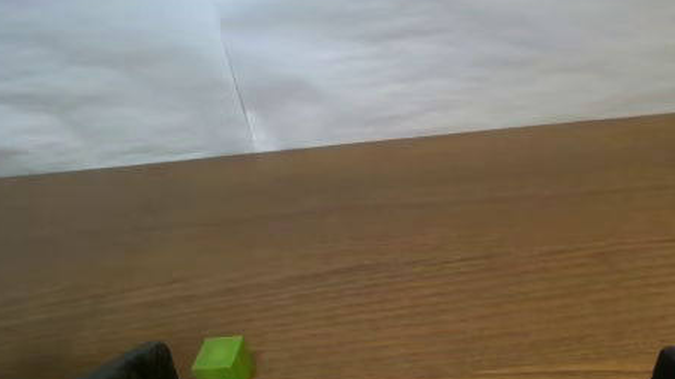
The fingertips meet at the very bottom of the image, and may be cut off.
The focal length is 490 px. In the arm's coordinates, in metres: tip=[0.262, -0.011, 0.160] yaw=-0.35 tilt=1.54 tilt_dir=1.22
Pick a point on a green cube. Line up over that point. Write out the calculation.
Green cube: pixel (224, 363)
Where the gripper would land: below the picture
Error right in the picture ≈ -0.139 m
Error up in the picture ≈ 0.154 m
Picture right, in the arm's axes = (cos(yaw), sin(yaw)) = (cos(-0.35), sin(-0.35)) = (0.939, -0.343)
Picture up, in the arm's axes = (-sin(yaw), cos(yaw)) = (0.343, 0.939)
Move = error right * picture right + error up * picture up = -0.139 * (0.939, -0.343) + 0.154 * (0.343, 0.939) = (-0.078, 0.192) m
New position = tip + move = (0.262, -0.011) + (-0.078, 0.192) = (0.184, 0.181) m
Distance to move = sqrt((-0.078)^2 + 0.192^2) = 0.207 m
Lined up before moving (within 0.02 m)? 0.207 >= 0.02, so no
